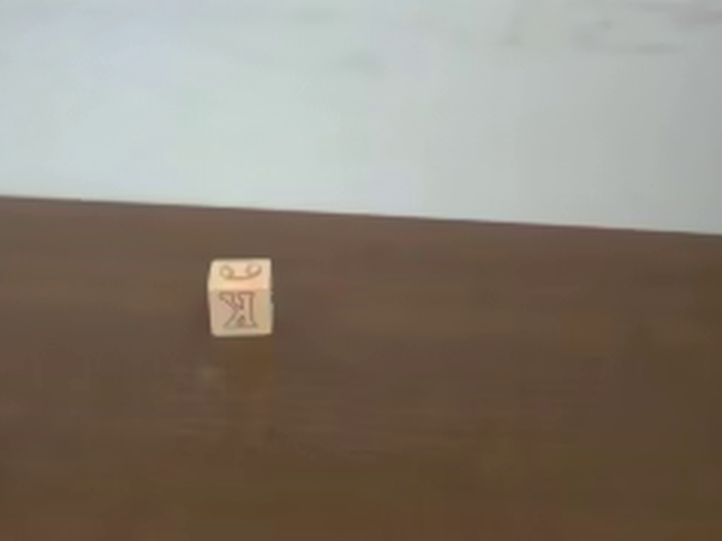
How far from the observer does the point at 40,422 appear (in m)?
0.427

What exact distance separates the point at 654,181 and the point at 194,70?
0.291 metres

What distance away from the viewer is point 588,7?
561 millimetres

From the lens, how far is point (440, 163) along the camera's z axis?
2.016ft

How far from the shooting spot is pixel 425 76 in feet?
1.939

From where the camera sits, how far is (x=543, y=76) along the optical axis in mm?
582

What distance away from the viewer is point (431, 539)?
360 mm

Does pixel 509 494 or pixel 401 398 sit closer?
pixel 509 494

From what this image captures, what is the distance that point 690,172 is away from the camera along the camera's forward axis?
598 millimetres

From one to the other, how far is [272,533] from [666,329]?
0.816 feet

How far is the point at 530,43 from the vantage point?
575 mm

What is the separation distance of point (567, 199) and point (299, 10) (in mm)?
200

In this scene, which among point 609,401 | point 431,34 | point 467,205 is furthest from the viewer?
point 467,205

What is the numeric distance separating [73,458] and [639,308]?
0.990 ft

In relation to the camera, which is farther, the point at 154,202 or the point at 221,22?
the point at 154,202

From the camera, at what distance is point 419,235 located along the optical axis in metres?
0.606

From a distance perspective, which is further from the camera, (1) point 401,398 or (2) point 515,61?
(2) point 515,61

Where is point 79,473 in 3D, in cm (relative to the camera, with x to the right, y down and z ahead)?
(-11.5, 8.3, 39.4)

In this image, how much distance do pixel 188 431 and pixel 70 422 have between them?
5.3cm

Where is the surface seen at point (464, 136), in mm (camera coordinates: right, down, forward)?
(64, -82, 604)

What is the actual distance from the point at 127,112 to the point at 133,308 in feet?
0.526

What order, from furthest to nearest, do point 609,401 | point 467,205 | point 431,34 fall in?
point 467,205 → point 431,34 → point 609,401

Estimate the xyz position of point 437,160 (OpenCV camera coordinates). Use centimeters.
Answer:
(4.8, -6.8, 61.4)
